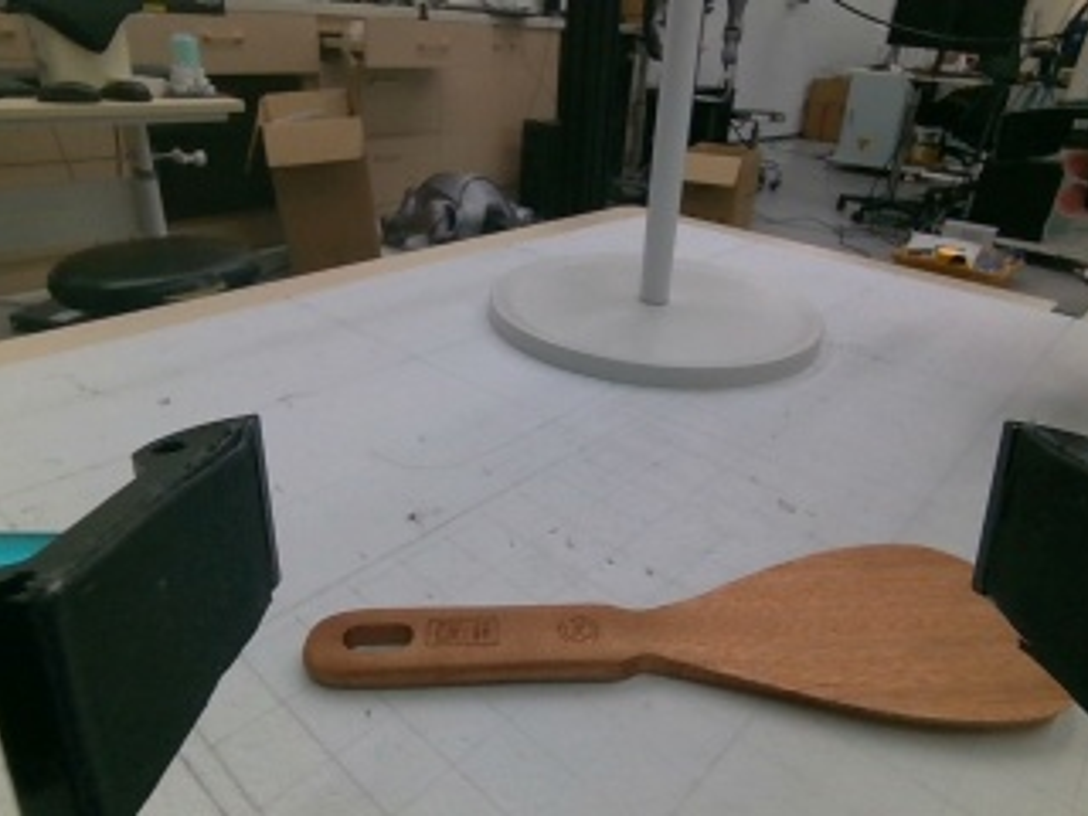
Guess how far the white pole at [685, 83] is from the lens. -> 40.9 centimeters
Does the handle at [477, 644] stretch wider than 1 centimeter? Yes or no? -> yes
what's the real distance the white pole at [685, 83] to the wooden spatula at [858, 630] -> 30.9 centimeters
